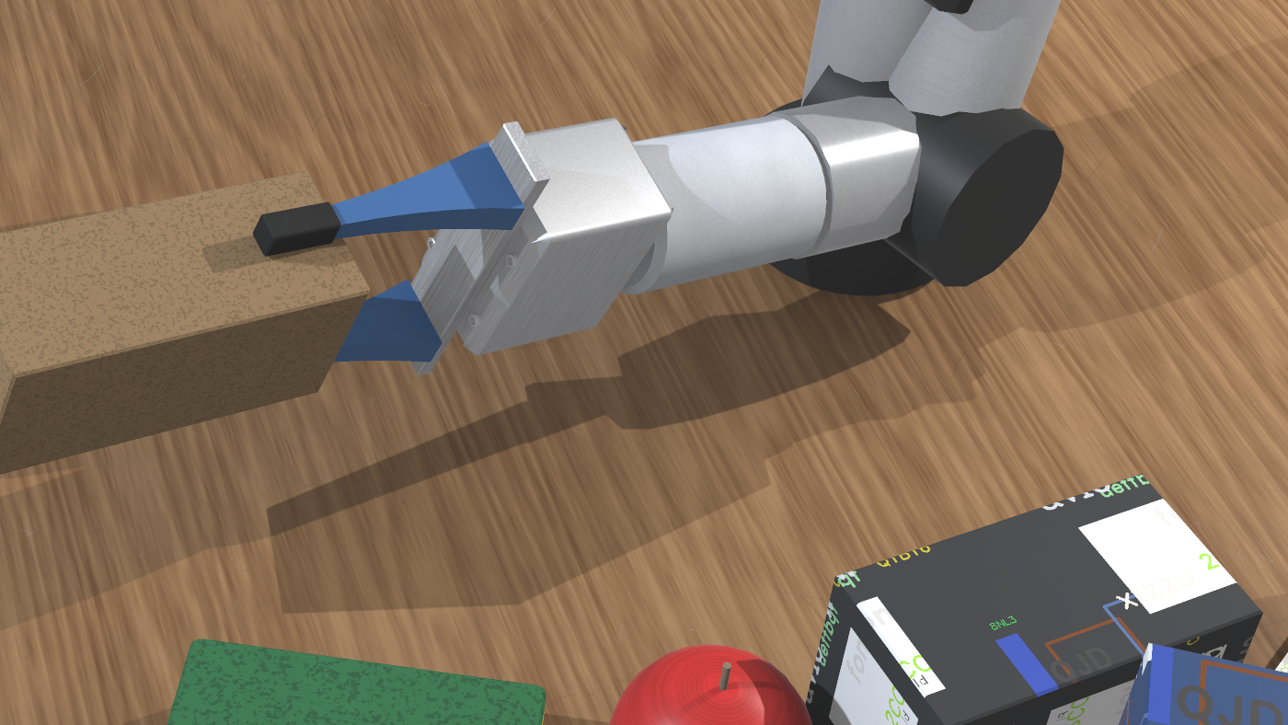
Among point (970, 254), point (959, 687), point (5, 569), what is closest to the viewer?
point (959, 687)

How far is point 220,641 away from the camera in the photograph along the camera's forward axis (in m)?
0.782

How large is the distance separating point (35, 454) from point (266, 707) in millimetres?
103

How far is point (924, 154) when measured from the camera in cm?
91.0

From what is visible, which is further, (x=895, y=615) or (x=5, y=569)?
(x=5, y=569)

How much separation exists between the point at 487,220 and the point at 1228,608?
25.7cm

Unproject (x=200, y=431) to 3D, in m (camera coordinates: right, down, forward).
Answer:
(-0.156, 0.024, 0.888)

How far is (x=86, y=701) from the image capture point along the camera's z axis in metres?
0.797

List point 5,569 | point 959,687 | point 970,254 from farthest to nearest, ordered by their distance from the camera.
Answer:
point 970,254
point 5,569
point 959,687

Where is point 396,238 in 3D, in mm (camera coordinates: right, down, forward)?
(-96, -48, 974)

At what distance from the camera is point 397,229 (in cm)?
77.6

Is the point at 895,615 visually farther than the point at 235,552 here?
No

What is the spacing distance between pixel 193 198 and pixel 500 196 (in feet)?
0.312

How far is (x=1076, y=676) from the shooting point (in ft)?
2.443

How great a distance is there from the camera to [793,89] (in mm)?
1071

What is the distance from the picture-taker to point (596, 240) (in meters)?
0.816

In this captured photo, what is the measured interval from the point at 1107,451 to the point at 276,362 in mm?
326

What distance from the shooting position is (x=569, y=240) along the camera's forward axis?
0.806 m

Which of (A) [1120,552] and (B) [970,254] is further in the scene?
(B) [970,254]

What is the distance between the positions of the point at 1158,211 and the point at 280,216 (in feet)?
1.409

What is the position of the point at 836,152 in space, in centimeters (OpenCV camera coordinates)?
(6.8, -7.4, 89.0)

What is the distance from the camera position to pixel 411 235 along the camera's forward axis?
977mm

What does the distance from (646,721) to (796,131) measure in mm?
239
